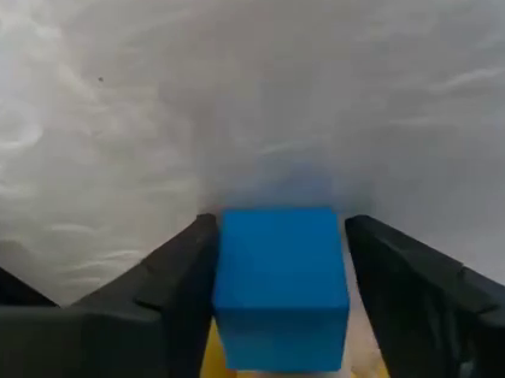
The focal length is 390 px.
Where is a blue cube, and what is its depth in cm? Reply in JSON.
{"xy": [281, 270], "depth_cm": 8.7}
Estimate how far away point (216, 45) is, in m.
0.07
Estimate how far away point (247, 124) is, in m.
0.09
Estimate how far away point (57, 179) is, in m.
0.10
